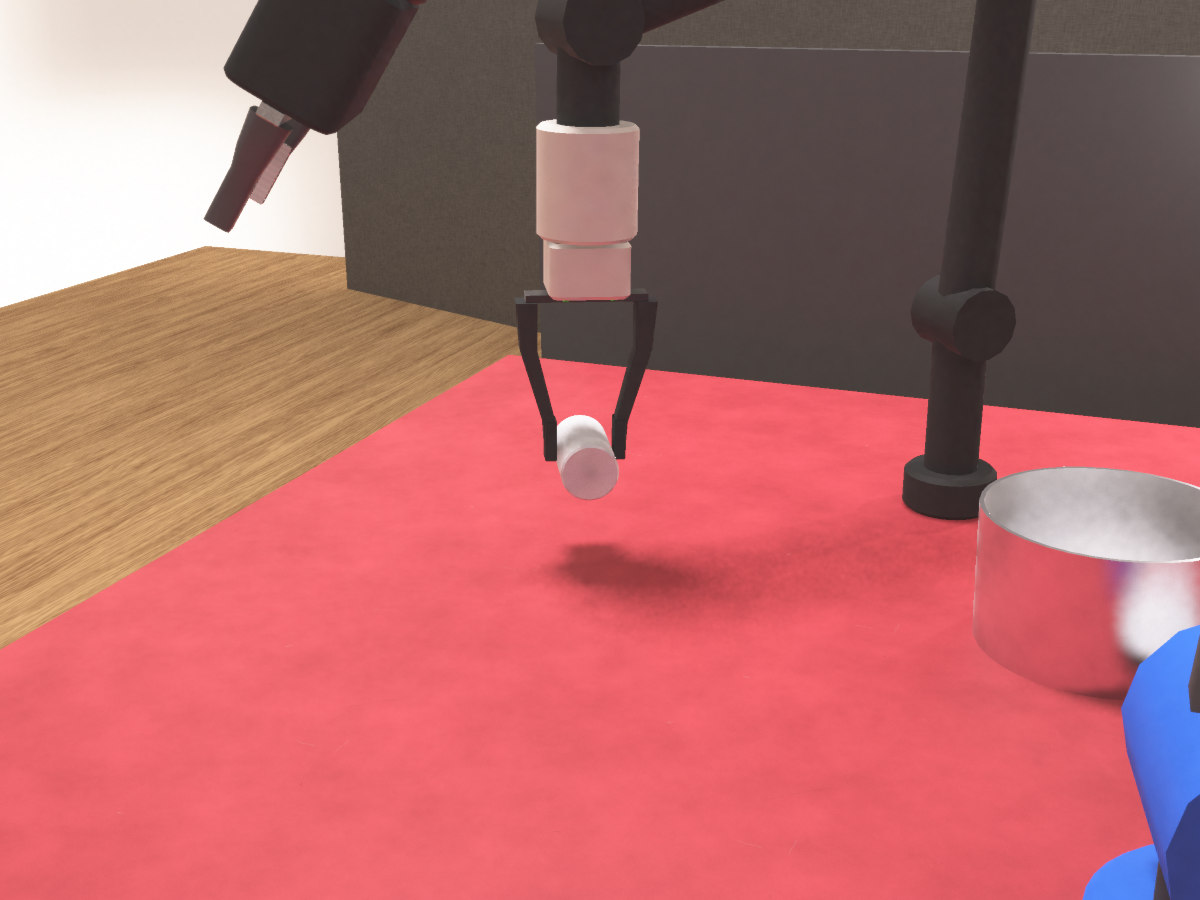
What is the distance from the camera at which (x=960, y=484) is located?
1.169 metres

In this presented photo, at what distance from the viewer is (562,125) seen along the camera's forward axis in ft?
3.250

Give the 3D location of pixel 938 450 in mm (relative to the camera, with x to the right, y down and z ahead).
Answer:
(278, 0, 1181)

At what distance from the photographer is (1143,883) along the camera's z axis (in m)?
0.669

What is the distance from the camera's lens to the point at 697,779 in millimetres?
819

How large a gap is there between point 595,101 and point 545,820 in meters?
0.482

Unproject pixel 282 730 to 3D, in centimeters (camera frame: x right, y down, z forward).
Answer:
(-19.3, 17.1, 87.3)

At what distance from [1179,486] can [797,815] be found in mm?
401

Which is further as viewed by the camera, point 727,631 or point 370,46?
point 727,631

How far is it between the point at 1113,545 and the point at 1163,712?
0.433 metres

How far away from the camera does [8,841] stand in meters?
0.767

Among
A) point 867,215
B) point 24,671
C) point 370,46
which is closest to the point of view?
point 370,46

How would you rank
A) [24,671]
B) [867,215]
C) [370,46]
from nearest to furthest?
[370,46] → [24,671] → [867,215]

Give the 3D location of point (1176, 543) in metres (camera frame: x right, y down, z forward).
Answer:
(0.403, 0.065, 1.005)

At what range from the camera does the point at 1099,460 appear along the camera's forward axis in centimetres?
131.6

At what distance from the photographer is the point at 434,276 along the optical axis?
18.296ft

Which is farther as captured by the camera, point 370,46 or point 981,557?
point 981,557

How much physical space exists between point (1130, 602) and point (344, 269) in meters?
5.701

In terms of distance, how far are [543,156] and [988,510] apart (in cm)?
39.3

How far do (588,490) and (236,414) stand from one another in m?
3.496

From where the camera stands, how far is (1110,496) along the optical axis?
3.362ft

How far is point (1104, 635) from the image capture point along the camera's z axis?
88.8cm
